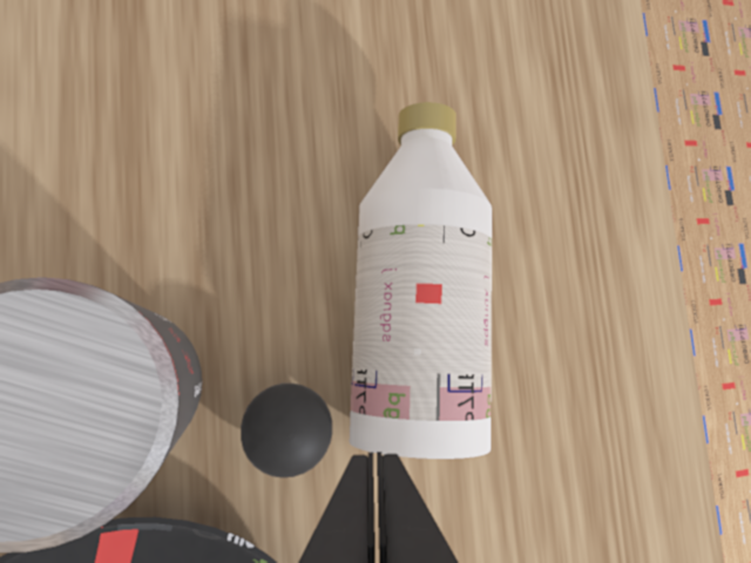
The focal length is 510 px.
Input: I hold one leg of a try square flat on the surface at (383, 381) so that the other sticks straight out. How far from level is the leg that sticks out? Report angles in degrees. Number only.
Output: 41
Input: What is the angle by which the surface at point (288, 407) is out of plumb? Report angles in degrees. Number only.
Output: 55
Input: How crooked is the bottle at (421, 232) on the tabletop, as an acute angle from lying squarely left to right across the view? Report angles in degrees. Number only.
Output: 88
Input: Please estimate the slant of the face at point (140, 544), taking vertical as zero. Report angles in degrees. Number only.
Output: 54
